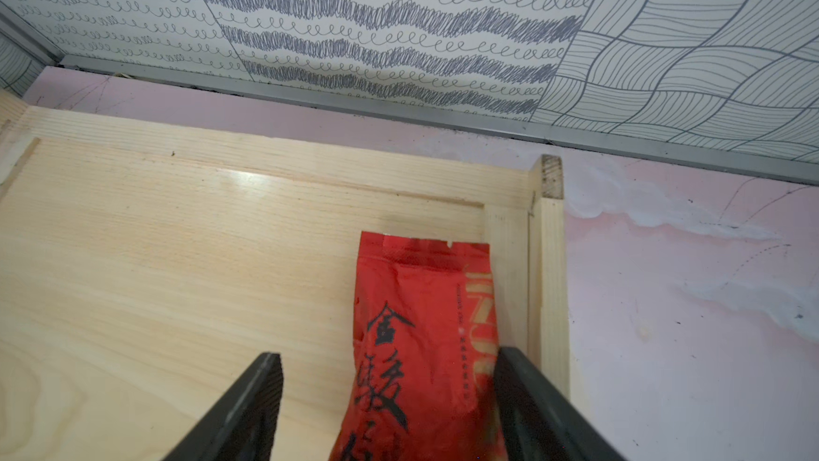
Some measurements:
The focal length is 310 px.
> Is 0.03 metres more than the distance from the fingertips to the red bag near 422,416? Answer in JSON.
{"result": true}
